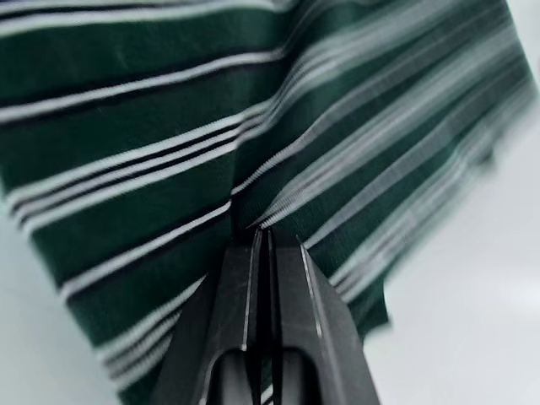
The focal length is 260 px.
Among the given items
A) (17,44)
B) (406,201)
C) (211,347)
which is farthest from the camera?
(406,201)

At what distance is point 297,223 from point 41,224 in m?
0.082

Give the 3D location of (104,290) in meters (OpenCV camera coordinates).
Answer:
(-0.050, 0.022, 0.078)

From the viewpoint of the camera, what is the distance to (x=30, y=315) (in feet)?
0.275

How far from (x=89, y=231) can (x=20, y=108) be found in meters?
0.041

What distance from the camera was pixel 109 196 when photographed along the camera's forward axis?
0.076m

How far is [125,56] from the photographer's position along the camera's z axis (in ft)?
0.251

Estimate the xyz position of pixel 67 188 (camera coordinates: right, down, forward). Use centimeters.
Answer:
(-6.0, -0.9, 7.5)

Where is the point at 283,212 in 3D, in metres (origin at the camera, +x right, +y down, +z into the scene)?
(0.005, -0.002, 0.097)

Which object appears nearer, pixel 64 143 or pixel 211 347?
pixel 211 347

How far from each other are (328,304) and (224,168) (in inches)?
2.19

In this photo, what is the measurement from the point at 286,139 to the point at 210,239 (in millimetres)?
48

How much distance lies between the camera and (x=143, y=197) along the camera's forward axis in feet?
0.259

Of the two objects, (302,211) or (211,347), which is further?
(302,211)

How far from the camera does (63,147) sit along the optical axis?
0.246ft

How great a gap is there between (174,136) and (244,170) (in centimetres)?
2.6

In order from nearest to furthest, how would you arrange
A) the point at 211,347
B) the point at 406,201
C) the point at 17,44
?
the point at 211,347
the point at 17,44
the point at 406,201

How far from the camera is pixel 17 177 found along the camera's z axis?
7.4 centimetres

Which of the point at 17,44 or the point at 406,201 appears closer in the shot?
the point at 17,44

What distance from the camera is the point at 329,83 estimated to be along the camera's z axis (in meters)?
0.105

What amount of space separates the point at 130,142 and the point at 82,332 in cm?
6.2

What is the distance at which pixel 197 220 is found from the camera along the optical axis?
0.279 feet

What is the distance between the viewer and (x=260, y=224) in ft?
0.307
